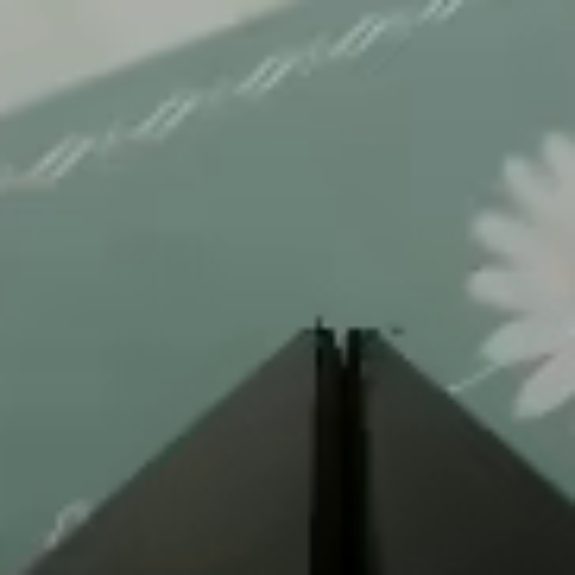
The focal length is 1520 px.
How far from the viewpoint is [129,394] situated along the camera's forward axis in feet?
1.400

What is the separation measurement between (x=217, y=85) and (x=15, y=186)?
0.068m

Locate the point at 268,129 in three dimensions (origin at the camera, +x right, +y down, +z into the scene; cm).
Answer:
(-0.6, -4.7, 45.2)

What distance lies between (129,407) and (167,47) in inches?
4.11

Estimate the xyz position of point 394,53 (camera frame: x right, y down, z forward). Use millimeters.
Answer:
(34, -73, 471)

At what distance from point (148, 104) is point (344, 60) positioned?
2.58 inches

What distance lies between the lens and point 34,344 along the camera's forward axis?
1.372 feet

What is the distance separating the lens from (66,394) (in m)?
0.420

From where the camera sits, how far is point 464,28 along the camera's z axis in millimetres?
482

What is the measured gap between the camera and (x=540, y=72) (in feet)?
1.611

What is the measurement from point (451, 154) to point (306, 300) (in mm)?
69

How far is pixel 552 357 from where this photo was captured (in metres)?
0.480

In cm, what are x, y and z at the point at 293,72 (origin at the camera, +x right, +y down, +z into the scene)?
(0.2, -6.5, 45.7)

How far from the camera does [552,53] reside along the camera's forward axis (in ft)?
1.619

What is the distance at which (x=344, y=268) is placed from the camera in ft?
1.496

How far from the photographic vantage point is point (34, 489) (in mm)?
415

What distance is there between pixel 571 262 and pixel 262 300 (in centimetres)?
10.8
